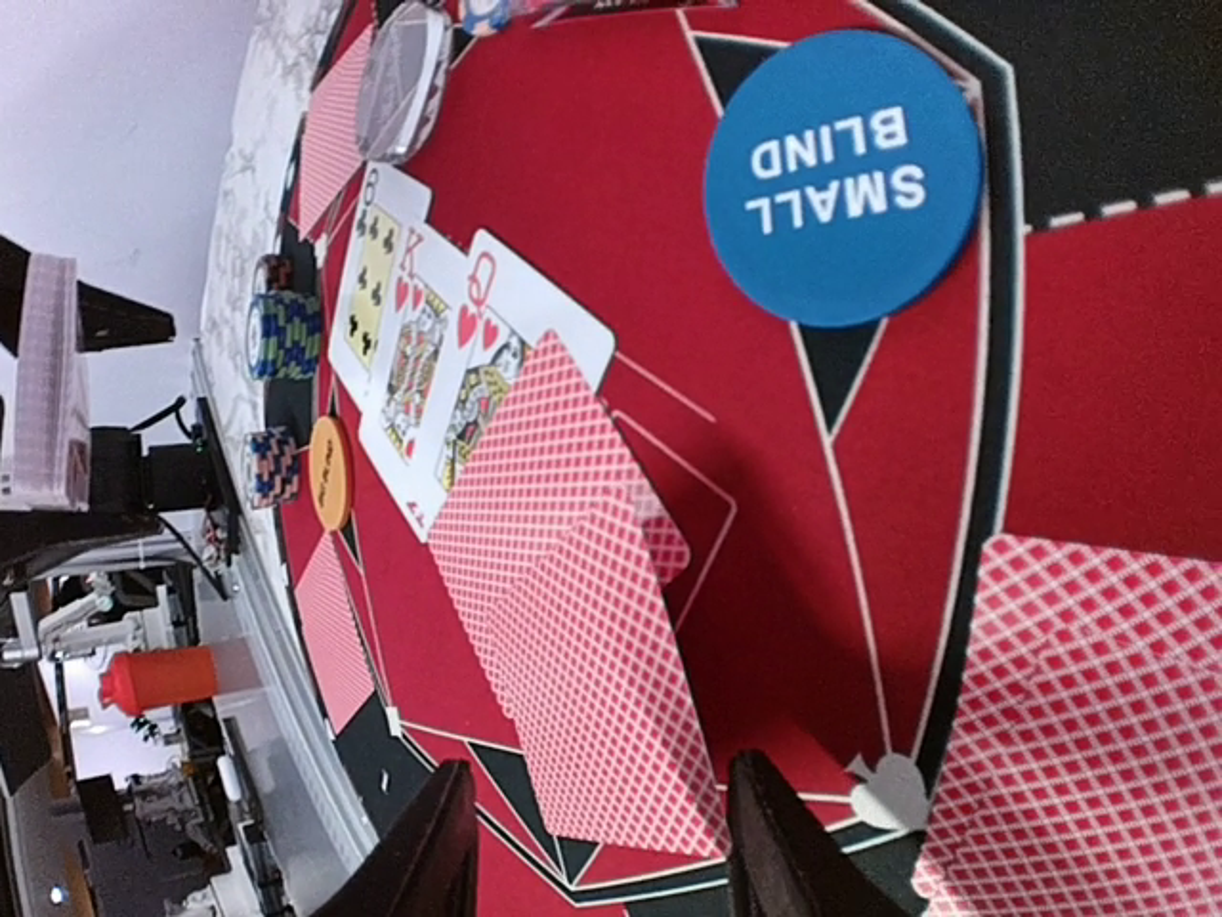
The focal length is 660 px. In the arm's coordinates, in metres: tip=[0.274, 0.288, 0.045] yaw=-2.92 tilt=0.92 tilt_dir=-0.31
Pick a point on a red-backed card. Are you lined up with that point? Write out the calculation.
Red-backed card: pixel (583, 639)
Where the gripper would land if lowered vertically: (693, 743)
Offset right in the image ≈ -0.033 m
Offset up in the image ≈ 0.011 m
Image right, in the arm's axes = (cos(yaw), sin(yaw)) = (cos(-2.92), sin(-2.92)) = (-0.976, -0.220)
Image up, in the arm's axes = (-sin(yaw), cos(yaw)) = (0.220, -0.976)
Move = offset right × image right + offset up × image up = -0.033 × (-0.976, -0.220) + 0.011 × (0.220, -0.976) = (0.035, -0.003) m
New position = tip + move = (0.274, 0.288) + (0.035, -0.003) = (0.309, 0.285) m
Distance to move = √(0.035² + (-0.003)²) = 0.035 m
Lined up (within 0.02 m)? 0.035 ≥ 0.02, so no
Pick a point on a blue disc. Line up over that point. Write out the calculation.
Blue disc: pixel (846, 161)
Where the gripper would land if lowered vertically: (693, 743)
Offset right in the image ≈ 0.027 m
Offset up in the image ≈ 0.094 m
Image right, in the arm's axes = (cos(yaw), sin(yaw)) = (cos(-2.92), sin(-2.92)) = (-0.976, -0.220)
Image up, in the arm's axes = (-sin(yaw), cos(yaw)) = (0.220, -0.976)
Move = offset right × image right + offset up × image up = 0.027 × (-0.976, -0.220) + 0.094 × (0.220, -0.976) = (-0.006, -0.098) m
New position = tip + move = (0.274, 0.288) + (-0.006, -0.098) = (0.268, 0.190) m
Distance to move = √((-0.006)² + (-0.098)²) = 0.098 m
Lined up to begin with (within 0.02 m)? 0.098 ≥ 0.02, so no
